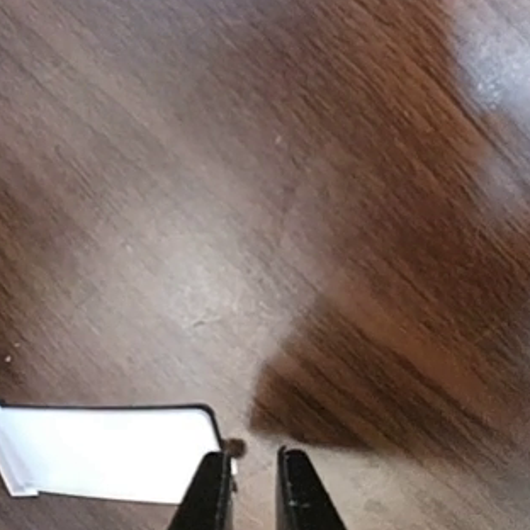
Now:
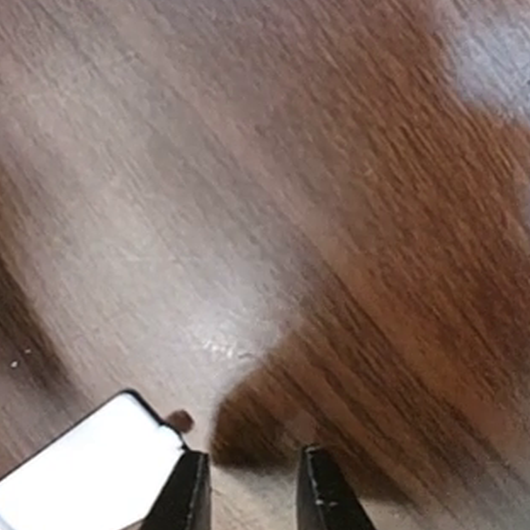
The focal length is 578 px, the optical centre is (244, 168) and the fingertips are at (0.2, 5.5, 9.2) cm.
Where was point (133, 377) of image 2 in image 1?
[107, 355]
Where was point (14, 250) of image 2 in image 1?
out of view
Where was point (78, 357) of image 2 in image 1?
[59, 344]
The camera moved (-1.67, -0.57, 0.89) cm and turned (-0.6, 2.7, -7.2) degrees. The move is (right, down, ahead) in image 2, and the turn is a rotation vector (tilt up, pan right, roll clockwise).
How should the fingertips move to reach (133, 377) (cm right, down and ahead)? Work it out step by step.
Match in image 1: (107, 355)
Lens distortion: noticeable, but triangulation still works here
With the camera's turn undone = (107, 355) rotated by (0.6, -2.7, 7.2) degrees = (56, 330)
Disparity in x = 56 - 133 = -77 px
Pixels from centre = 56 - 244 = -188 px
Depth = (focal length * move right - pixels from centre * move ahead) / disparity = (578 * (-1.67) - (-188) * 0.89) / (-77) = (-965.26 - (-167.32)) / (-77) = -797.94 / (-77) = 10.4 cm
Right of the camera ≈ -2.1 cm
Down from the camera ≈ 4.0 cm
From the fingertips = (right, down, depth) - fingertips = (-2.1, 4.0, 10.4) - (0.2, 5.5, 9.2) = (-2.3, -1.5, 1.2) cm
Between the fingers? no
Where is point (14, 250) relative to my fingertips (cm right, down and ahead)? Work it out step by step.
Match in image 1: out of view, so can't triangulate
Estimated depth ≈ 10.3 cm
Right of the camera ≈ -4.4 cm
Down from the camera ≈ 1.6 cm
From the fingertips = (right, down, depth) - fingertips = (-4.4, 1.6, 10.3) - (0.2, 5.5, 9.2) = (-4.6, -3.9, 1.1) cm
Between the fingers? no
